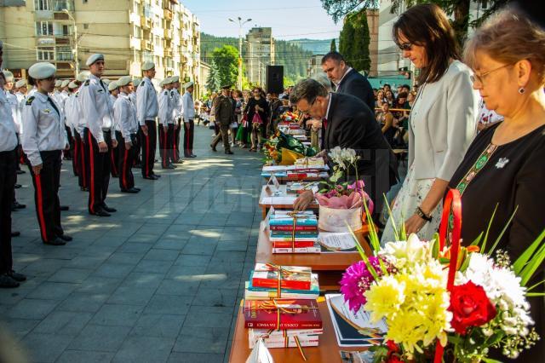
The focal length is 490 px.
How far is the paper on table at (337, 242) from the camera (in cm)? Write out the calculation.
Edges: (319, 241), (355, 242)
Physical span: about 21.5 cm
Span in the image = sqrt((355 - 319)^2 + (242 - 241)^2) = 36 px
Distance = focal length * physical span / span in the image = 490 * 21.5 / 36 = 292.6 cm
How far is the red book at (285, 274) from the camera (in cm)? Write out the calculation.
Edges: (251, 275), (311, 279)
Physical span: about 24.8 cm
Span in the image = sqrt((311 - 251)^2 + (279 - 275)^2) = 60 px
Distance = focal length * physical span / span in the image = 490 * 24.8 / 60 = 202.5 cm
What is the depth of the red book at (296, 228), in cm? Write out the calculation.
Edges: (269, 228), (317, 228)
Physical span: about 26.7 cm
Span in the image = 317 - 269 = 48 px
Distance = focal length * physical span / span in the image = 490 * 26.7 / 48 = 272.6 cm
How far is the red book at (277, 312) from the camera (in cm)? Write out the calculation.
Edges: (242, 313), (320, 313)
Physical span: about 28.3 cm
Span in the image = 320 - 242 = 78 px
Distance = focal length * physical span / span in the image = 490 * 28.3 / 78 = 177.8 cm
